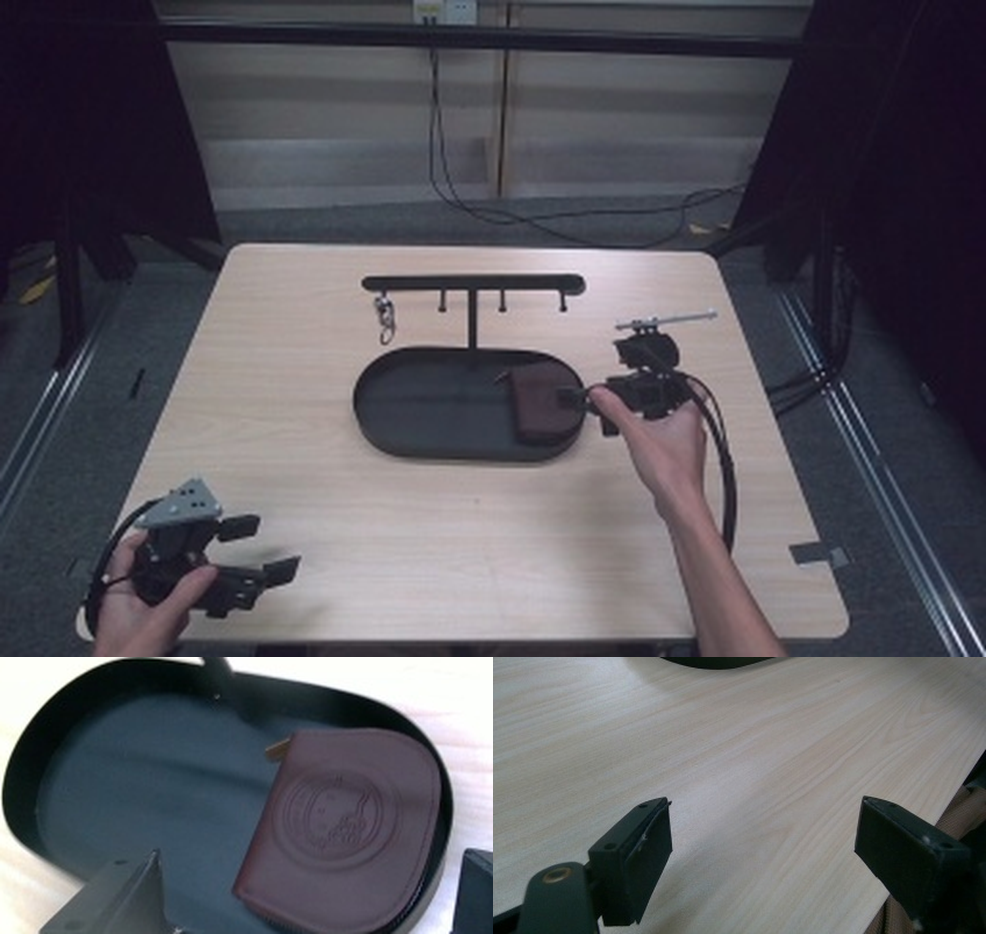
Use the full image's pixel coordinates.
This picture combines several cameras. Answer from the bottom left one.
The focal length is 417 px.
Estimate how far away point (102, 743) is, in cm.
31.1
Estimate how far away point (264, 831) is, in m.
0.207
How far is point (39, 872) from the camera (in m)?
0.282
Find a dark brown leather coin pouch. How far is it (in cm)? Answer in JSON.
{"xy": [352, 827], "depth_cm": 19.3}
